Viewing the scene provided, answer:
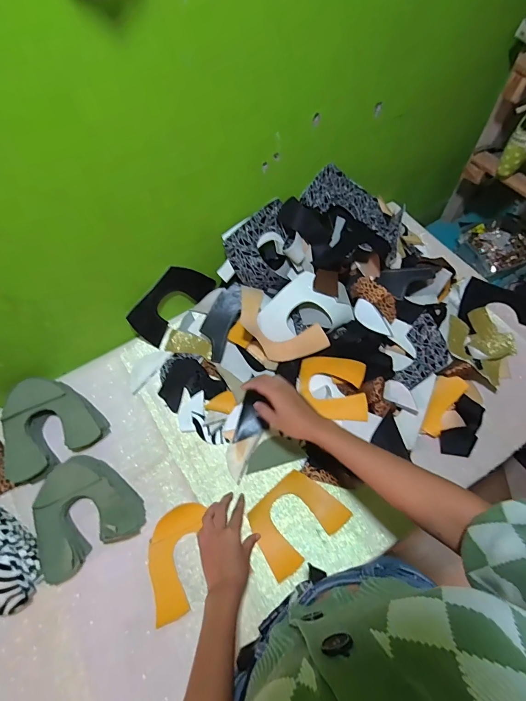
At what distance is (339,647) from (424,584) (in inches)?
8.31

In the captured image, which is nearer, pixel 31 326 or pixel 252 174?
pixel 31 326

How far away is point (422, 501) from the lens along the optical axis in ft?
1.352

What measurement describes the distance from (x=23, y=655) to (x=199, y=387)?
1.578ft

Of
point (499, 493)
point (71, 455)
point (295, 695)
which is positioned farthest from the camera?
point (499, 493)

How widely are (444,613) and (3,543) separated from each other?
63.9 cm

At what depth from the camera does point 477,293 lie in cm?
77.4

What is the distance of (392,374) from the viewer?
65.8 cm

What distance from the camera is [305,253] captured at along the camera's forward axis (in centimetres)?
70.4

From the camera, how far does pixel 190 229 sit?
27.35 inches

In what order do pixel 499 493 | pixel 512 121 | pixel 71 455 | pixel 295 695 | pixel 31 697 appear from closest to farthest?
1. pixel 295 695
2. pixel 31 697
3. pixel 71 455
4. pixel 512 121
5. pixel 499 493

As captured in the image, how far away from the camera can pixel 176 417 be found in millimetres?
698

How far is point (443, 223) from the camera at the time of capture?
107.3cm

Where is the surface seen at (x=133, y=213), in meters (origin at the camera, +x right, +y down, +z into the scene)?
(-0.225, -0.238, 0.624)

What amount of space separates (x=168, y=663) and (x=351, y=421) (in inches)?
18.19

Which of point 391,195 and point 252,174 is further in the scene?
point 391,195

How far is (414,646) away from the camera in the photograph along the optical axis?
22.1 centimetres

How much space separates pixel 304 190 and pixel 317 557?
26.12 inches

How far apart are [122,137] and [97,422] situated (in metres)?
0.500

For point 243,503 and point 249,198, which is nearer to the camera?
point 243,503

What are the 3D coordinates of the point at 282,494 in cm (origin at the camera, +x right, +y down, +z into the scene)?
(3.3, 25.1, 62.4)

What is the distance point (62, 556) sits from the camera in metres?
0.575

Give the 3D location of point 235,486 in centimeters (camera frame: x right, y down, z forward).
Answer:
(-4.9, 24.3, 64.0)
